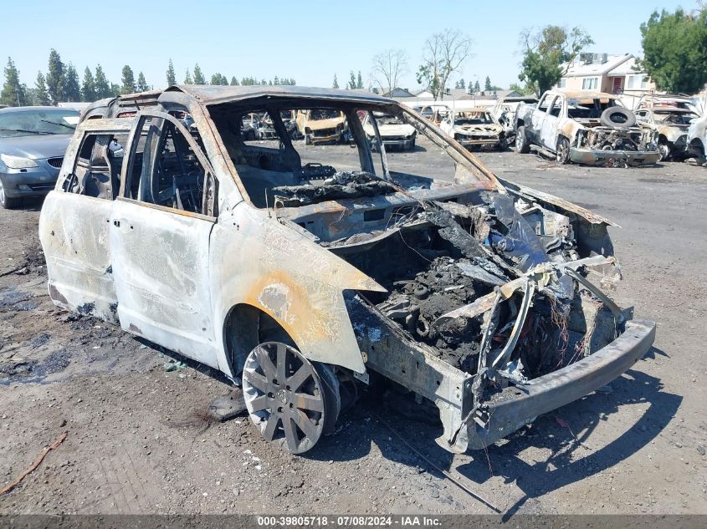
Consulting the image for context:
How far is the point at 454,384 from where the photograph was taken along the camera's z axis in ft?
8.20

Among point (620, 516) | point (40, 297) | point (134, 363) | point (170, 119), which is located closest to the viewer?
point (620, 516)

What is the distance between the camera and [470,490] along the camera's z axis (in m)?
2.83

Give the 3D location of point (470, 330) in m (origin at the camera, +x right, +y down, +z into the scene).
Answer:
(0.63, 0.36, 2.98)

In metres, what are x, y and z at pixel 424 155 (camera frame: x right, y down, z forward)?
(2.58, -3.98, 19.98)

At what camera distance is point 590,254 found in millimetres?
4336

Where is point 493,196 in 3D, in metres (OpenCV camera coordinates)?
(1.08, -0.53, 4.27)

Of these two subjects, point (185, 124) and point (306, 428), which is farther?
point (185, 124)

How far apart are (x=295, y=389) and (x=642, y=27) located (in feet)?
156

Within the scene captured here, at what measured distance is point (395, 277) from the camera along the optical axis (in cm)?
363

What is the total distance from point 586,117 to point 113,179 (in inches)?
585

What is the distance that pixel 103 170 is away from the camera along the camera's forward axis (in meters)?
4.35

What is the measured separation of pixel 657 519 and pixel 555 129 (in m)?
14.9

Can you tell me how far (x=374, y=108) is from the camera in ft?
15.2

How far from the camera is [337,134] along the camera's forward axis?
19328 millimetres

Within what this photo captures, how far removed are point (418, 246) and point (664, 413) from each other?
75.1 inches

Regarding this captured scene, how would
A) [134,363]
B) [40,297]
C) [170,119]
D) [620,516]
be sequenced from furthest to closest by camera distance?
[40,297]
[134,363]
[170,119]
[620,516]

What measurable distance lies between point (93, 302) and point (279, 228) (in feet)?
7.23

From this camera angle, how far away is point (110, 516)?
8.82 ft

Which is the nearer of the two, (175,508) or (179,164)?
(175,508)

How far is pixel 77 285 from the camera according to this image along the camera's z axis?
14.5 ft

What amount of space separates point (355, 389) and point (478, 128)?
18.0 m

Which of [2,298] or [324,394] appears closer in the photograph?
[324,394]
